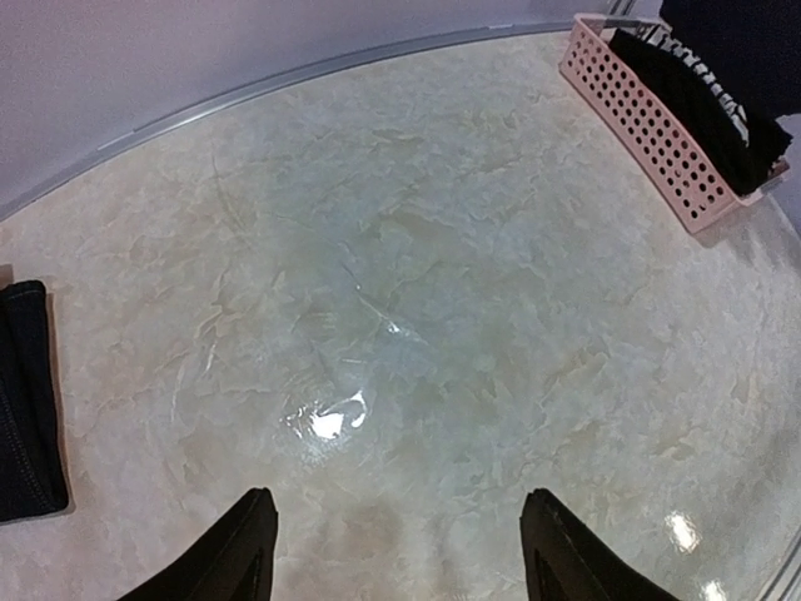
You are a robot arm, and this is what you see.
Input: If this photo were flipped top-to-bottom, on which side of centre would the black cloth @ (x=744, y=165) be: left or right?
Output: Right.
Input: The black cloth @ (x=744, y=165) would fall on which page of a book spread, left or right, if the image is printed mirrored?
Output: Left.
